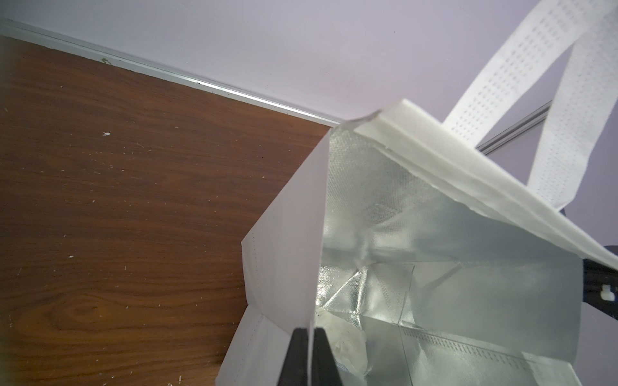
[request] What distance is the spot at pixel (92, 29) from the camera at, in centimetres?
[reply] 35.8 cm from the camera.
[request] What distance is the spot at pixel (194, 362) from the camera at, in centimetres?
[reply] 26.4 cm from the camera.
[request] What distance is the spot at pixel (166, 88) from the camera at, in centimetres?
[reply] 39.2 cm from the camera.
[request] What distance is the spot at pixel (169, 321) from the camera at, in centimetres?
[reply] 26.9 cm from the camera.
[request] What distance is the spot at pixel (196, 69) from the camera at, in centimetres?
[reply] 42.7 cm from the camera.
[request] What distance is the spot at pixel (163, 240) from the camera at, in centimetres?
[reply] 29.9 cm from the camera.
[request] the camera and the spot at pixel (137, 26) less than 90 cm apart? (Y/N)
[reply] Y
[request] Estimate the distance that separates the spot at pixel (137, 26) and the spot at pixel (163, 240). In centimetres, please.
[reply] I get 34.7 cm.
